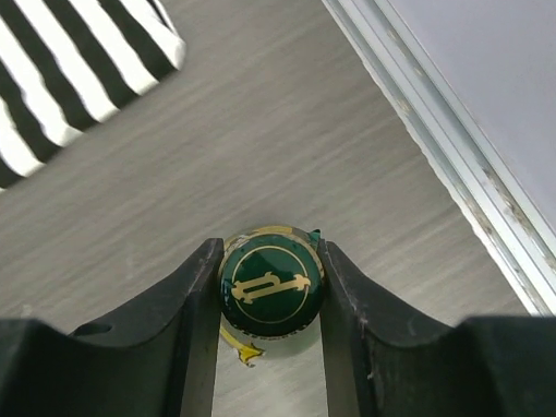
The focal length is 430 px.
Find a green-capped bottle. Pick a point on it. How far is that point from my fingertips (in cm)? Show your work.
Where the fingertips would meet: pixel (270, 249), depth ~ 14.9 cm
Green-capped bottle: pixel (272, 272), depth ~ 11.0 cm
Forward = object depth - fingertip depth = 11.0 - 14.9 = -3.9 cm
Right of the fingertips ~ 0.1 cm
Down from the fingertips ~ 0.1 cm
Distance = sqrt(forward**2 + right**2 + down**2) = sqrt((-3.9)**2 + 0.1**2 + 0.1**2) = 3.9 cm
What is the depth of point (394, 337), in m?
0.07
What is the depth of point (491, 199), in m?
0.31
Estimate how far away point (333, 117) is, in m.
0.33
